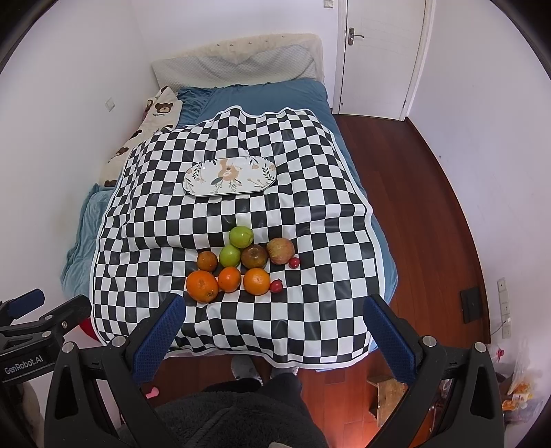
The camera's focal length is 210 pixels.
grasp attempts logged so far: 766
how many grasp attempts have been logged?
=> 766 grasp attempts
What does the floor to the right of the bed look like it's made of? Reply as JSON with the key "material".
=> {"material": "wood"}
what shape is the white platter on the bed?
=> It's an elongated oval.
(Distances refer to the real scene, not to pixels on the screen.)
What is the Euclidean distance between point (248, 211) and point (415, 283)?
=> about 47.5 inches
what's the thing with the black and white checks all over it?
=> It's a checkered cloth spread over the bed.
